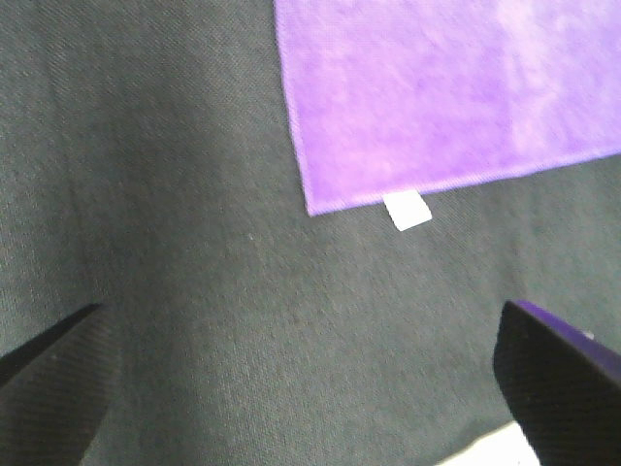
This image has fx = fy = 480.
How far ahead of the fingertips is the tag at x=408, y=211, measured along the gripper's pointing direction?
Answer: 0.159 metres
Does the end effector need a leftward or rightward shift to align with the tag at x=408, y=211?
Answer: Right
